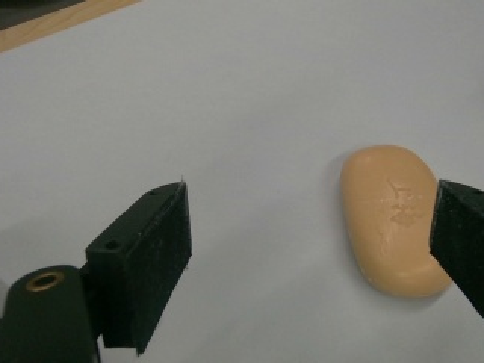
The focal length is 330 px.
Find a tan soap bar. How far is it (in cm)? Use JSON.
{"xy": [389, 183], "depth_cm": 18.2}
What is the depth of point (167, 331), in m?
0.170
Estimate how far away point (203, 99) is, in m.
0.254
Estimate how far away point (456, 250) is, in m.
0.085
